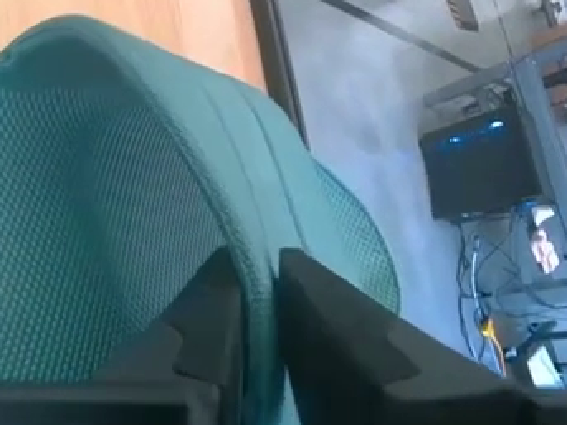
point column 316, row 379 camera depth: 8 cm
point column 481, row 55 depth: 418 cm
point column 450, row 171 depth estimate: 309 cm
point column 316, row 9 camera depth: 263 cm
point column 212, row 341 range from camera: 7 cm
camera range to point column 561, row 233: 325 cm
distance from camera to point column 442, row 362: 7 cm
